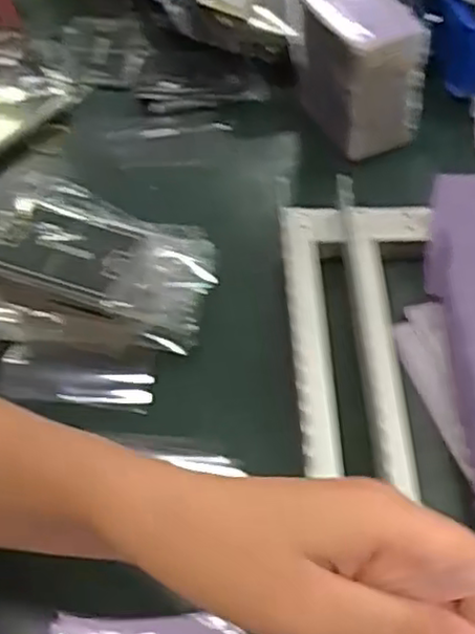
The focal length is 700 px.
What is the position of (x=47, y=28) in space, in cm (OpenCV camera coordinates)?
(-14.9, -22.6, 68.4)

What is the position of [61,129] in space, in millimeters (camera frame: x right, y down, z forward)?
(-129, -134, 616)

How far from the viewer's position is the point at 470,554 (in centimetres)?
20.8

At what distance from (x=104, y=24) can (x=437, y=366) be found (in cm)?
42.3

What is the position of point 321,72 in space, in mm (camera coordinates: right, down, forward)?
(68, -173, 572)

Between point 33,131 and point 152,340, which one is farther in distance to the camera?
point 33,131

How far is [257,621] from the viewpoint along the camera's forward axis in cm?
21.6

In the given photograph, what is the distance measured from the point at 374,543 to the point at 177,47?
1.761ft

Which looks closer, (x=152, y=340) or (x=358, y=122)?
(x=152, y=340)

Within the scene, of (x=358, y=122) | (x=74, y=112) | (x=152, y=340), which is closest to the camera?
(x=152, y=340)

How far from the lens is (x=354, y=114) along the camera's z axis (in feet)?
1.809

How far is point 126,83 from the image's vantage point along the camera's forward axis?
0.651 m

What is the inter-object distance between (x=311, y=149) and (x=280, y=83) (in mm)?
82

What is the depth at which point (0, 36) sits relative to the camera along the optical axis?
0.675 m

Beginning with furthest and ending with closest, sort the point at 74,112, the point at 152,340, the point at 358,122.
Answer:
the point at 74,112 > the point at 358,122 > the point at 152,340

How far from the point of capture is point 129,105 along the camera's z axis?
630 millimetres

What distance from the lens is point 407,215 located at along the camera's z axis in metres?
0.521

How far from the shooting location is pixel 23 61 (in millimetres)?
675

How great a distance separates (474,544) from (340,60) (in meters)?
0.425

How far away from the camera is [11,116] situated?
2.053 feet

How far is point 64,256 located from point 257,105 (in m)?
0.240

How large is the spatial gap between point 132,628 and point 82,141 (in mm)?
389
